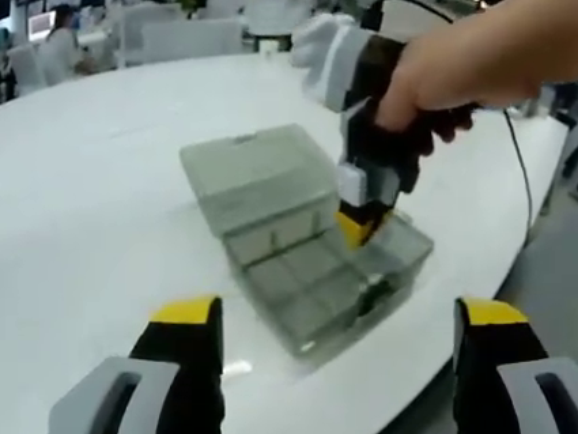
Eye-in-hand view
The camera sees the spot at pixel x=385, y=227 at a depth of 29.6 cm.
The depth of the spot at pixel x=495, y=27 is 9.7 cm.
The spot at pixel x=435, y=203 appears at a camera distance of 38.2 cm.
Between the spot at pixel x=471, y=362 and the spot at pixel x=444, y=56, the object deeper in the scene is the spot at pixel x=444, y=56.
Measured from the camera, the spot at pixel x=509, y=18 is 9.0 cm away.
